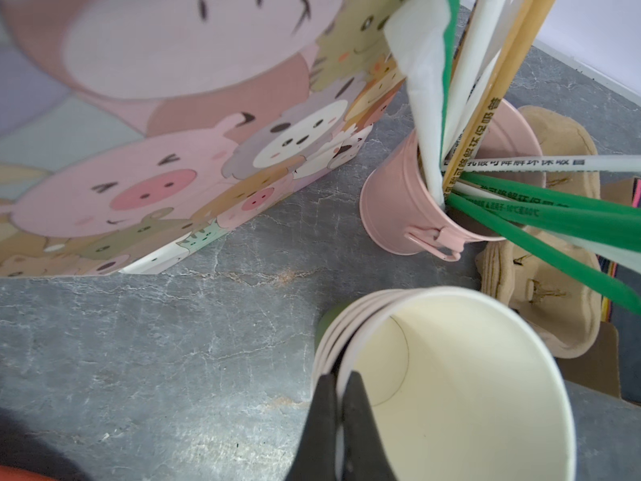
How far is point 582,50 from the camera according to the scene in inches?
14.06

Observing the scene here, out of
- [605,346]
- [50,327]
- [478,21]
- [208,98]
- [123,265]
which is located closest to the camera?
[208,98]

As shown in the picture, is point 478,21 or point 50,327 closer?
point 478,21

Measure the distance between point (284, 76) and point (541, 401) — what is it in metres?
0.131

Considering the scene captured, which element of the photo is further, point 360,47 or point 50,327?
point 50,327

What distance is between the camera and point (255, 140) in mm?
98

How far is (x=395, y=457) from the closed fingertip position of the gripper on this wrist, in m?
0.052

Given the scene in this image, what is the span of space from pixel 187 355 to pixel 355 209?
0.631 feet

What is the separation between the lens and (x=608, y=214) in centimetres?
9.5

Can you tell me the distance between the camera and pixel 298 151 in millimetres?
143

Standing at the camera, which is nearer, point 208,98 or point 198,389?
point 208,98

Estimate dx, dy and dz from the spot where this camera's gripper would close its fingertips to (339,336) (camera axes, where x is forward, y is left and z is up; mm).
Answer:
(3, -3, 16)

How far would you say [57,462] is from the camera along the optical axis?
0.207 meters

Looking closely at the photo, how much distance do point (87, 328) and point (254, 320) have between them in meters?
0.127

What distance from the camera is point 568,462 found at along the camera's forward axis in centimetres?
8.8

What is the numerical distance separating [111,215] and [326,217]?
18.7 centimetres

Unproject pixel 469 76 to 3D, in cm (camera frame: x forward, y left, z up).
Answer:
(12.5, -7.1, 7.4)

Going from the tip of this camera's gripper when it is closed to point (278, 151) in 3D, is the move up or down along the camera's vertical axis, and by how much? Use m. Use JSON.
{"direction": "up", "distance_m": 0.087}

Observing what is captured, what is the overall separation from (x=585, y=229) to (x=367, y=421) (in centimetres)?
10.7

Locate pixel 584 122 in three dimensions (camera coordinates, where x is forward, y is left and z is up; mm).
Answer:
(342, -352, 147)

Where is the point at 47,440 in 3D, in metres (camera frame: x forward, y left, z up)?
(0.208, 0.200, -0.137)

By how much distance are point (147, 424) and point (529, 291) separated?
35.8 cm

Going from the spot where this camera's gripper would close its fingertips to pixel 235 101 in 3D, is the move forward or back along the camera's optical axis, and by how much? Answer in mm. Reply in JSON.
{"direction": "back", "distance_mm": 27}

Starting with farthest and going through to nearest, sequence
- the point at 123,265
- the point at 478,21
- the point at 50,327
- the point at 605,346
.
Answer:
the point at 605,346 > the point at 50,327 > the point at 123,265 > the point at 478,21

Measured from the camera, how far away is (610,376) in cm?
23.6

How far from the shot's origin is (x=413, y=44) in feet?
0.224

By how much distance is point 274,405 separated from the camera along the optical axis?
23.6 cm
